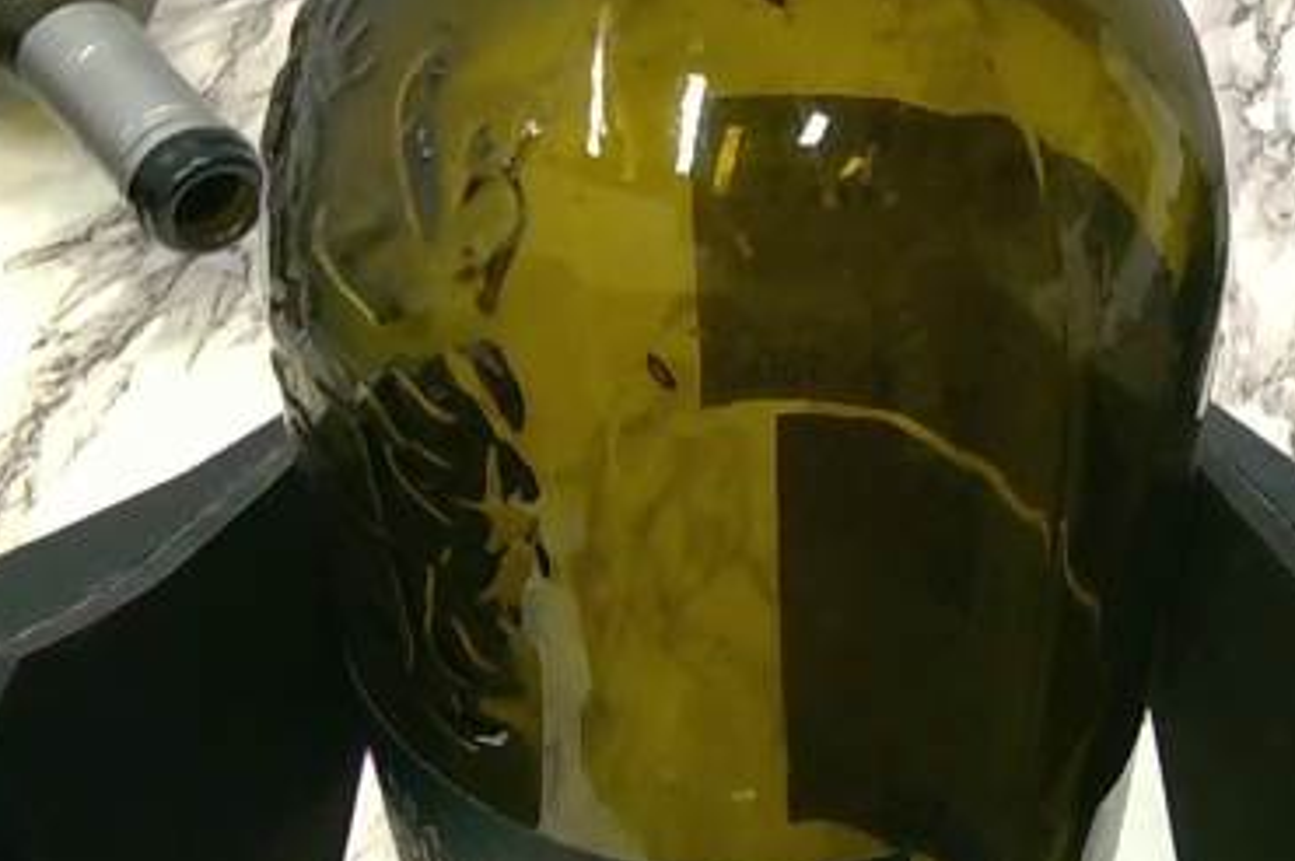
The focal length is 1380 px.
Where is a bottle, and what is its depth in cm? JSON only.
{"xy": [740, 141], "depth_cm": 7.6}
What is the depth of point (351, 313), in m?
0.085
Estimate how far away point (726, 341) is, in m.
0.078
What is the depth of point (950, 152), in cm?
8.0
